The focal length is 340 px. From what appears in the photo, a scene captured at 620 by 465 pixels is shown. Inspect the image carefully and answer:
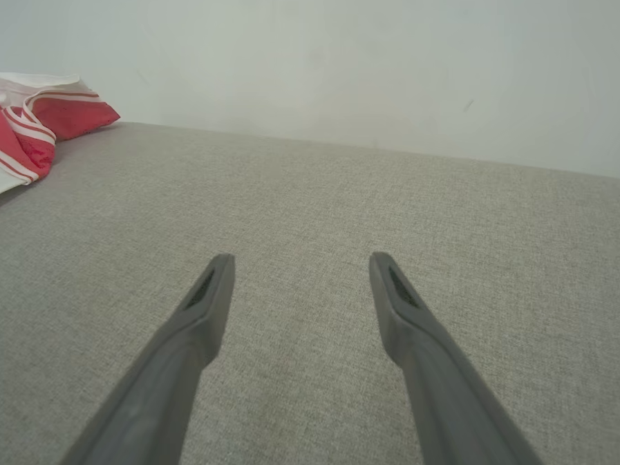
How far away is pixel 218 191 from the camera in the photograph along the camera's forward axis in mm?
271

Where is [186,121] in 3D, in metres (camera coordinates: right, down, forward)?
(-0.228, -0.203, 0.622)

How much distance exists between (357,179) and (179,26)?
44.2 centimetres

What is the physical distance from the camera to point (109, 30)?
22.73 inches

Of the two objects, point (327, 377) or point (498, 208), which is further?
point (498, 208)

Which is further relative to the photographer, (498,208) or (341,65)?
(341,65)

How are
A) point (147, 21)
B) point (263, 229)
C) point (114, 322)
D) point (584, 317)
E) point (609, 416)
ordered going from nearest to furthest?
point (609, 416), point (584, 317), point (114, 322), point (263, 229), point (147, 21)

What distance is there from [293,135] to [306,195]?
1.042 ft

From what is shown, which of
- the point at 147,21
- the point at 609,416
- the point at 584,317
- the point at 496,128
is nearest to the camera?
the point at 609,416

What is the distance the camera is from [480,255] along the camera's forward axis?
0.19 metres

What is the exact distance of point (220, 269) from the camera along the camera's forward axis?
3.90 inches

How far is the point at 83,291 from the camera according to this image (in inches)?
7.86

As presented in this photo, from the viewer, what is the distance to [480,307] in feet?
0.54

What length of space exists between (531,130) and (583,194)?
0.638 ft

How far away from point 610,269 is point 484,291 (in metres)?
0.07

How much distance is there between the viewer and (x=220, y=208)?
252mm

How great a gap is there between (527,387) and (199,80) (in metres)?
0.59

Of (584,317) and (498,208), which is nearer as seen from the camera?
(584,317)

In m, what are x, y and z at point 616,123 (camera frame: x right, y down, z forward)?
(0.330, -0.118, 0.349)

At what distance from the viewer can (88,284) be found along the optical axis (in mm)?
204

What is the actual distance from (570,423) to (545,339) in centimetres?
3.6

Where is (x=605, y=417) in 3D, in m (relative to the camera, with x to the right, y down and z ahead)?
(0.111, 0.070, 0.122)

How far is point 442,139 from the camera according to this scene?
447mm
